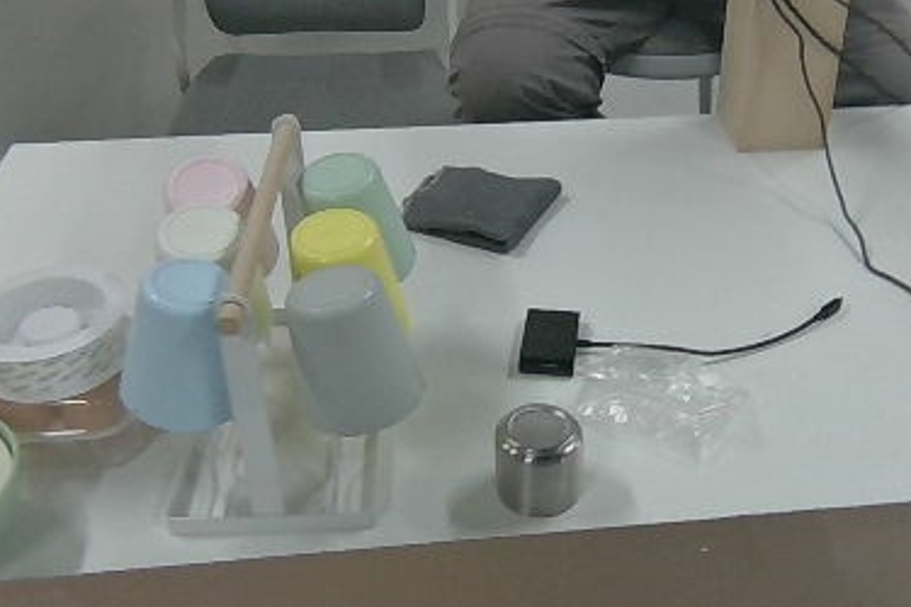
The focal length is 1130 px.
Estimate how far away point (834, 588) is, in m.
0.547
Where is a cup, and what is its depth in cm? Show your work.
Pixel: (355, 358)
Edge pixels: (330, 268), (378, 431)
Apparent span = sqrt((378 - 330)^2 + (431 - 268)^2) = 170 px
True span ≈ 10.0 cm
Depth = focal length * true span / apparent span = 1130 * 10.0 / 170 = 66.5 cm
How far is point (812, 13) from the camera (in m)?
1.080
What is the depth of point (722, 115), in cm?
119.4
